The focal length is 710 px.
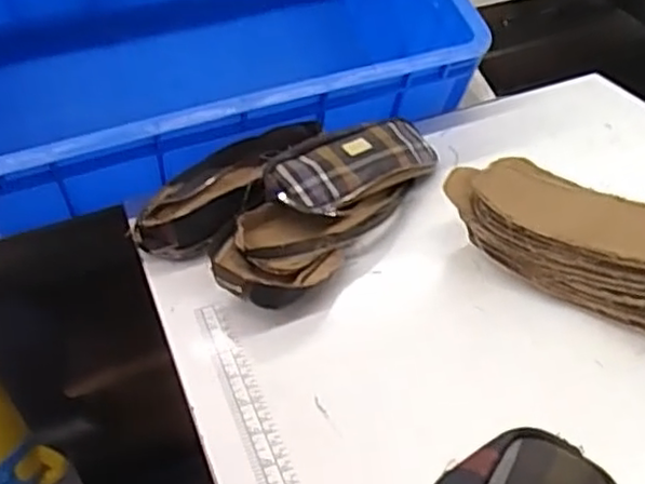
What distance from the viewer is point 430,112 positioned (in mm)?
740

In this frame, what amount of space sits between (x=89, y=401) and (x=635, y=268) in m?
0.817

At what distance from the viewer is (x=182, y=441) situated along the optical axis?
38.99 inches

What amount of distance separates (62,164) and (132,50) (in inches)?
12.82

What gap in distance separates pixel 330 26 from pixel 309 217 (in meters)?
0.469

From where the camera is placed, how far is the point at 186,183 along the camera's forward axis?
62.3 cm

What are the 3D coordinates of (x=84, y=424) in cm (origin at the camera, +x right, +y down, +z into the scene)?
(-34.3, 26.3, 104.4)

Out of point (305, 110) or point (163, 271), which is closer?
point (163, 271)

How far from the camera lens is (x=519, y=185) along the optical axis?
0.554 metres

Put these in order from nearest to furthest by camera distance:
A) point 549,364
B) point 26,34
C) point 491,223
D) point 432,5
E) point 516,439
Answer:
1. point 516,439
2. point 549,364
3. point 491,223
4. point 432,5
5. point 26,34

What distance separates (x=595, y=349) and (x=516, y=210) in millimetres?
120

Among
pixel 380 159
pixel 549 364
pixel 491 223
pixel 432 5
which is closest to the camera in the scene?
pixel 549 364

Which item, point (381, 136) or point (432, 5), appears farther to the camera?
point (432, 5)

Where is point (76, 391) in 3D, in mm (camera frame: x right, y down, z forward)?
(-344, 209, 1011)

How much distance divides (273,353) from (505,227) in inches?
7.69

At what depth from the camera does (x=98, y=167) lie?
618 mm

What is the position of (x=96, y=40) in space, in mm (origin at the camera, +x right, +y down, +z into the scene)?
(-271, -243, 868)

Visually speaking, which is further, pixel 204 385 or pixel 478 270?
pixel 478 270

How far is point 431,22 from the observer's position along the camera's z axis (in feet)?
2.526

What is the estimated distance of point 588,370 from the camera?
469 millimetres

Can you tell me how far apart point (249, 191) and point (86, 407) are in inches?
24.29

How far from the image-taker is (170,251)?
57.2 cm

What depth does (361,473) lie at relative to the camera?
17.88 inches
